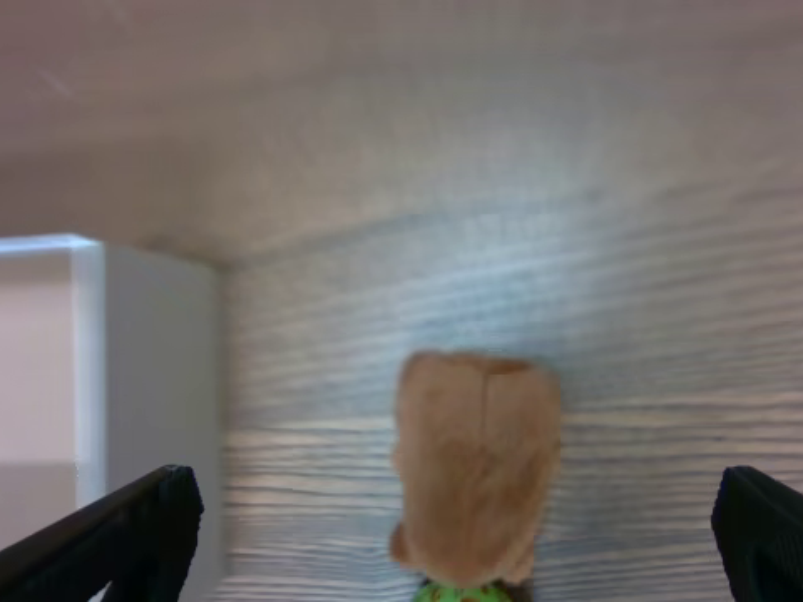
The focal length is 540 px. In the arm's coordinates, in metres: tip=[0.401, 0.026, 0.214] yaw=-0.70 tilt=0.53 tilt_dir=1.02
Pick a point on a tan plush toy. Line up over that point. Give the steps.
Tan plush toy: pixel (477, 410)
Spot straight below the gripper: (477, 412)
Gap right in the image ≈ 0.001 m
Gap up in the image ≈ 0.001 m
Image right, in the arm's axes = (cos(yaw), sin(yaw)) = (cos(-0.70), sin(-0.70)) = (0.765, -0.644)
Image up, in the arm's axes = (-sin(yaw), cos(yaw)) = (0.644, 0.765)
Move = gap right * image right + gap up * image up = 0.001 * (0.765, -0.644) + 0.001 * (0.644, 0.765) = (0.001, 0.000) m
New position = tip + move = (0.401, 0.026) + (0.001, 0.000) = (0.402, 0.026) m
Length of the move = sqrt(0.001^2 + 0.000^2) = 0.001 m
Lined up to begin with (within 0.02 m)? 0.001 < 0.02, so yes
